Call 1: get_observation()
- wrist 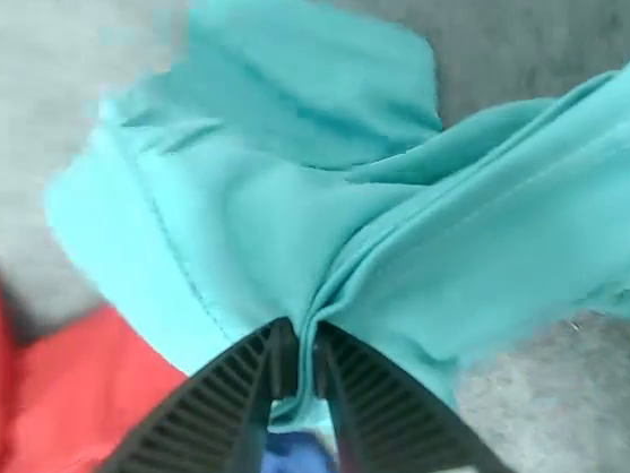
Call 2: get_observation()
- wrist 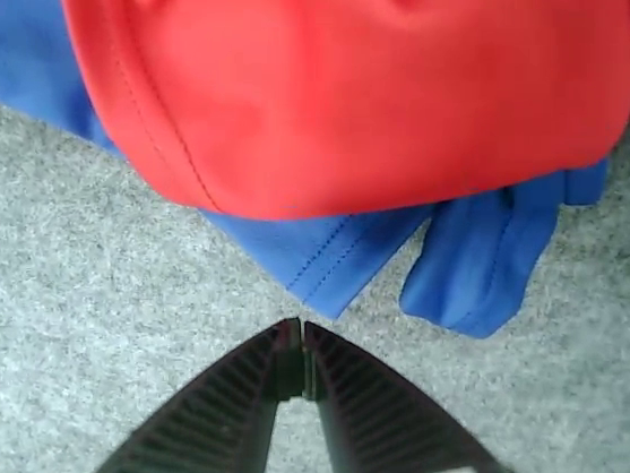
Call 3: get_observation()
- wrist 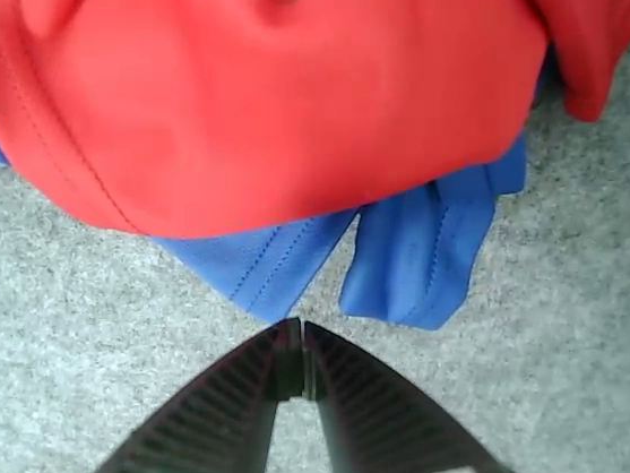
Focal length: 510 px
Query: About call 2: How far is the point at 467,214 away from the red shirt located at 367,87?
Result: approx. 5.6 cm
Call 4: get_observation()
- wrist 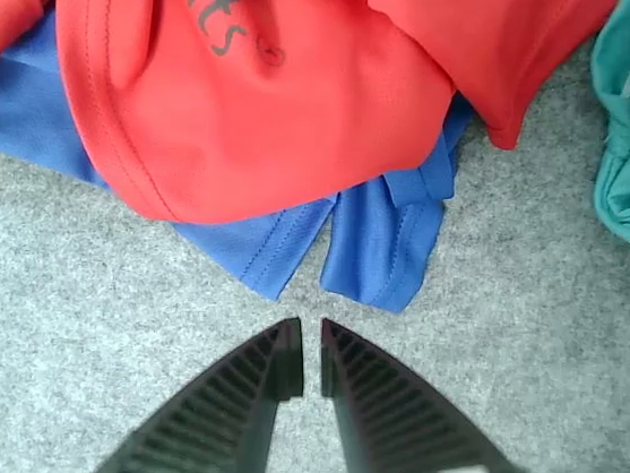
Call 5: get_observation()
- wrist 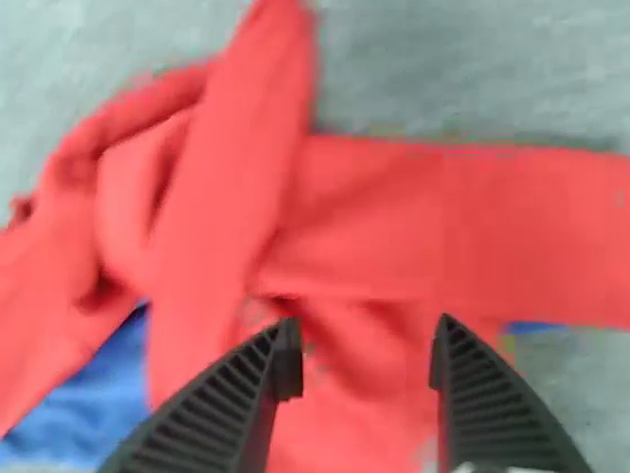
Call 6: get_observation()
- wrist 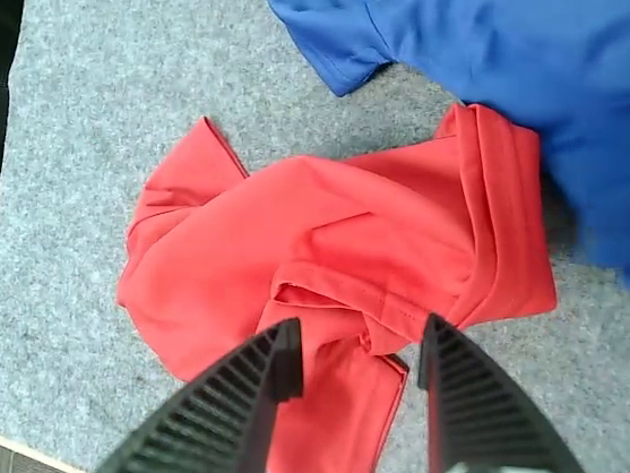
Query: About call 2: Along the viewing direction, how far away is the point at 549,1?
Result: approx. 9.9 cm
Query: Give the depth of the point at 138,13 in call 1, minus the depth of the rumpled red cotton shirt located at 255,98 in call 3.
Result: 14.6 cm
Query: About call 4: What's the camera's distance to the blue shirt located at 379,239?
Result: approx. 21.3 cm
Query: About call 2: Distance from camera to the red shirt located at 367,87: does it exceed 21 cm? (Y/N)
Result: N
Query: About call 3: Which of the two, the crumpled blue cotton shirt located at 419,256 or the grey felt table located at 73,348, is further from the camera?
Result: the grey felt table
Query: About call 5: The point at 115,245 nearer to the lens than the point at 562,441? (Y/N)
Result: N
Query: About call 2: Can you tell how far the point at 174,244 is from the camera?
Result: approx. 19.5 cm
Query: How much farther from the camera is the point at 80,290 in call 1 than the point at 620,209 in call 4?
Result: 7.4 cm
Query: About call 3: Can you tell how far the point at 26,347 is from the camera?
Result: approx. 21.0 cm
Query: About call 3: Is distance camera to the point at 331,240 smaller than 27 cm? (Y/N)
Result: Y
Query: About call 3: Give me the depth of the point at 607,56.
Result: approx. 13.4 cm
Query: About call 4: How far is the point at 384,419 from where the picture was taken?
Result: approx. 9.3 cm
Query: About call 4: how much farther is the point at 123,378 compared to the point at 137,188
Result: approx. 7.8 cm
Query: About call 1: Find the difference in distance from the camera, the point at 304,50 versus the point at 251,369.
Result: approx. 10.3 cm
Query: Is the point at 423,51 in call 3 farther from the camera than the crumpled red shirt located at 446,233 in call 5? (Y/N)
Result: N
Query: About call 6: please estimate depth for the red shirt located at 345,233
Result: approx. 26.9 cm
